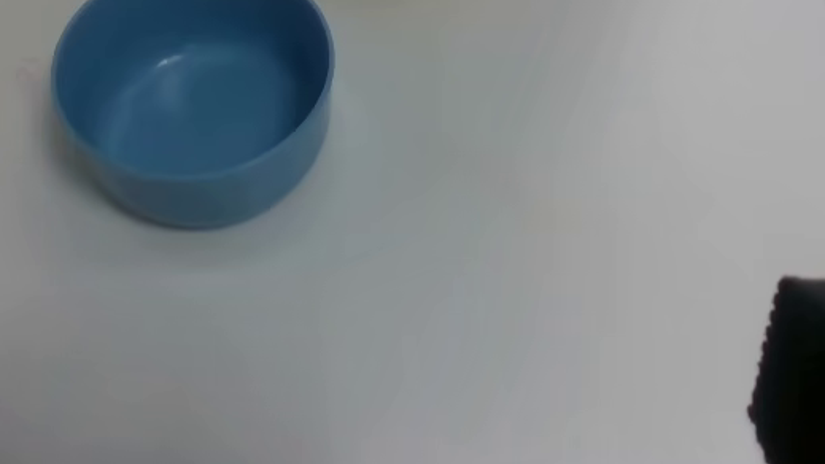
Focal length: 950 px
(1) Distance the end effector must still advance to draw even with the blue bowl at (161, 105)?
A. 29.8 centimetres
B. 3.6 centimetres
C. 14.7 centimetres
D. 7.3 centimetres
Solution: A
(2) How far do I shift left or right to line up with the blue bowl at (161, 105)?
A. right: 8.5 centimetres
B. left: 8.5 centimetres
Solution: B
